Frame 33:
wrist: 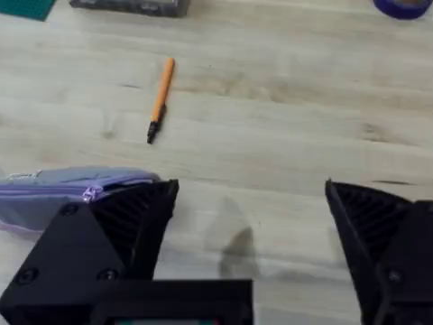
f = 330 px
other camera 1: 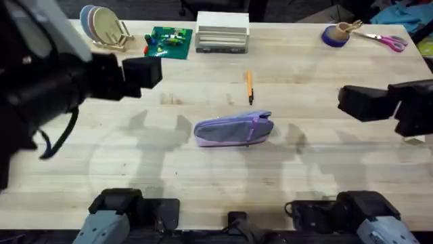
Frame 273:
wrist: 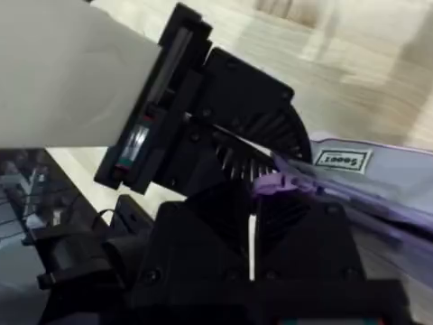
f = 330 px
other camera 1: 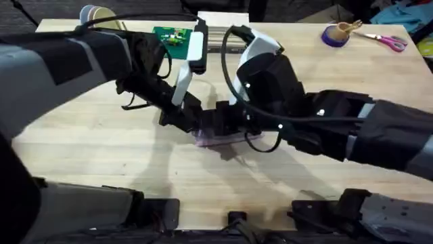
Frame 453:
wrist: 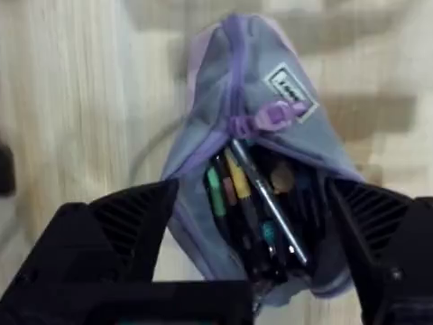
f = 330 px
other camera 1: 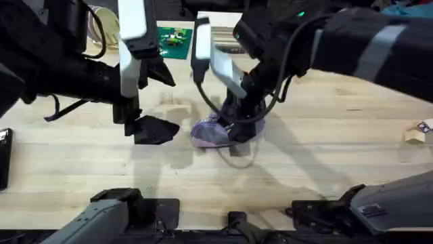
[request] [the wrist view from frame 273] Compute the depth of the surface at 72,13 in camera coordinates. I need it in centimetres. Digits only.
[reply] 10.5
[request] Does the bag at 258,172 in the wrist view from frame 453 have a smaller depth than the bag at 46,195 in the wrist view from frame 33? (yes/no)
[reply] yes
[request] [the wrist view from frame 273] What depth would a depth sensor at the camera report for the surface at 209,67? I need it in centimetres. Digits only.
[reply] 17.2
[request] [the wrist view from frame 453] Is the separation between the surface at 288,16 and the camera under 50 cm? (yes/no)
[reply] yes
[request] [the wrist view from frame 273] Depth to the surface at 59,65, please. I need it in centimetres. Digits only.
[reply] 11.1
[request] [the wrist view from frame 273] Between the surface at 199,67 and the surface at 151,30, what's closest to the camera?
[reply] surface at 199,67
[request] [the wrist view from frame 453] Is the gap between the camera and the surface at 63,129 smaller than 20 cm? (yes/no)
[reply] no
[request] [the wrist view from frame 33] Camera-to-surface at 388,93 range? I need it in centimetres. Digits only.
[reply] 46.6
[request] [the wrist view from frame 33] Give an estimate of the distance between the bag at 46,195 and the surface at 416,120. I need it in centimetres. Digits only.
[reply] 48.8
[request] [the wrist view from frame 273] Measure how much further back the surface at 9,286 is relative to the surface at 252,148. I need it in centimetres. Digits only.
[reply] 8.1
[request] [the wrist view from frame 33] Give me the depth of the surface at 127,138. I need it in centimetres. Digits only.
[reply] 49.3
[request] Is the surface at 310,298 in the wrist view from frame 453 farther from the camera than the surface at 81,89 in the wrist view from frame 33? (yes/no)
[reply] no
